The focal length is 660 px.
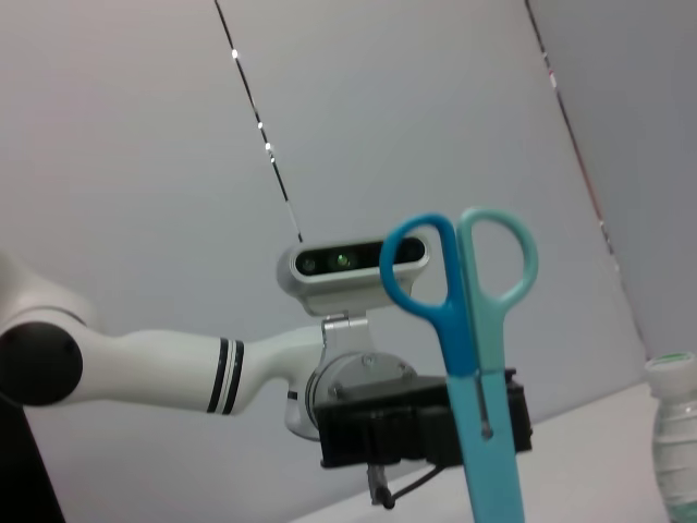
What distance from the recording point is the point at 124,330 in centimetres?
85.2

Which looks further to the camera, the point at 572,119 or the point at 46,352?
the point at 572,119

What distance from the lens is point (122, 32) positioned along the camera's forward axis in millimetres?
857

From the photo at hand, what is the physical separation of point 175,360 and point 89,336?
0.061m

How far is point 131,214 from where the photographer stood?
853 mm

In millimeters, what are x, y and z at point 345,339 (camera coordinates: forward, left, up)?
(474, 7, -55)

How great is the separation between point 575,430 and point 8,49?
0.861 m

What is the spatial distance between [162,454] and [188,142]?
1.333ft

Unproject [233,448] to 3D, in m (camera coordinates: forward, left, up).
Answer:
(0.869, 0.160, -0.243)

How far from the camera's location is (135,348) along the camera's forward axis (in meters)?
0.471

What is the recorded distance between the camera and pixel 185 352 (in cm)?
48.6

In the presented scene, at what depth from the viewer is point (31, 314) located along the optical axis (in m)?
0.450

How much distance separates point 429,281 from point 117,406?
0.441 m

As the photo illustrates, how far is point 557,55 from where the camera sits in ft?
2.925

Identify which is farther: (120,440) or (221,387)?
(120,440)

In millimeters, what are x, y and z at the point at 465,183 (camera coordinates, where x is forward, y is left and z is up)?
(910, -151, 110)

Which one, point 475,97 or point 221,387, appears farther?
point 475,97

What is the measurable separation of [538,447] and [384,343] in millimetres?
234

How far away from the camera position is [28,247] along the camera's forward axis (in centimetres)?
83.6

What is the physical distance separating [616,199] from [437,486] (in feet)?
1.431

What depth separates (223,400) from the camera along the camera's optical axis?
49.4 cm
